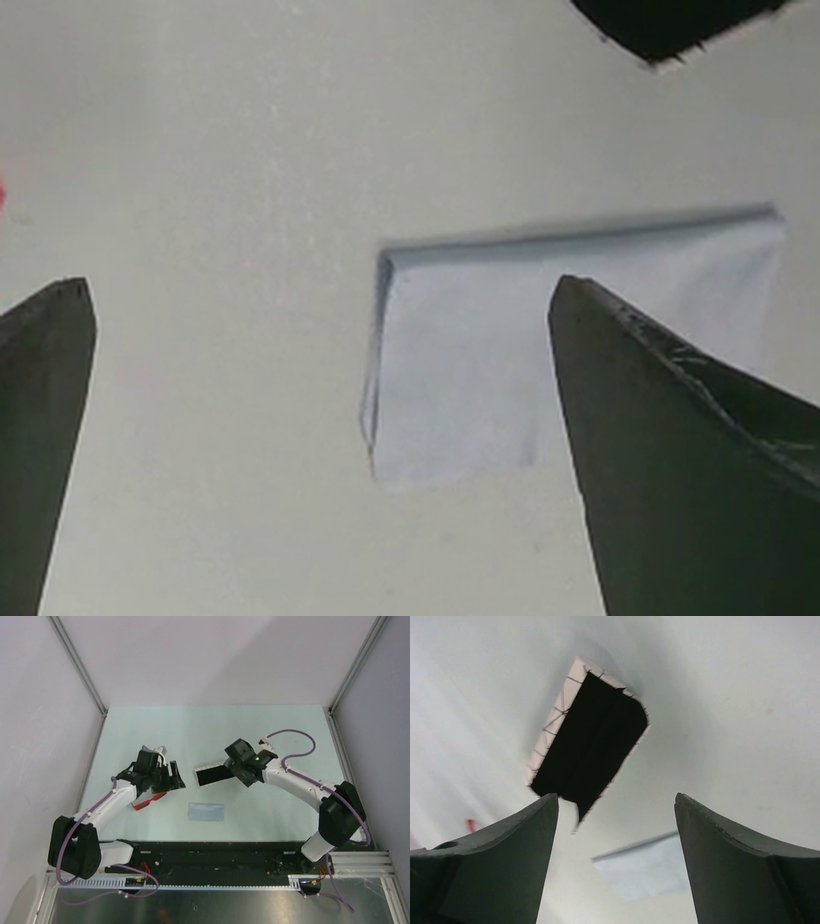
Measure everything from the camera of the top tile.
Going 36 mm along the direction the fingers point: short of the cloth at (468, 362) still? yes
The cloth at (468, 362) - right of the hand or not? yes
